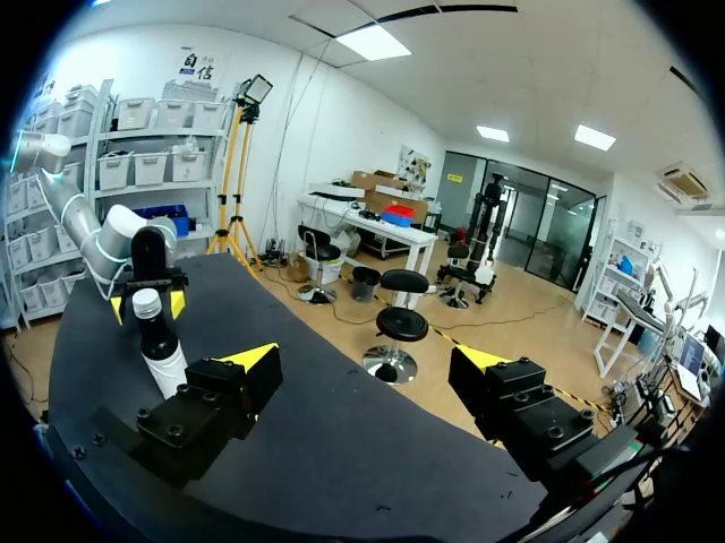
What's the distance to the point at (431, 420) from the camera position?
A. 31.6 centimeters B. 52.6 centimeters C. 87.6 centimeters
A.
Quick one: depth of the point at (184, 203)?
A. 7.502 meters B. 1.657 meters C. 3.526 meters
B.
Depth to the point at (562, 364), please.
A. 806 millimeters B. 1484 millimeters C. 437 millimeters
B.
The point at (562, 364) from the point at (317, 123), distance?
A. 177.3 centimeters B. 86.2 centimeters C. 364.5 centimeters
C.
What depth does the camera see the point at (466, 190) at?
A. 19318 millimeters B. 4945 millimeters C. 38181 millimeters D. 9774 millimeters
B.
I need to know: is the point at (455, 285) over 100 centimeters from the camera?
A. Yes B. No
A.
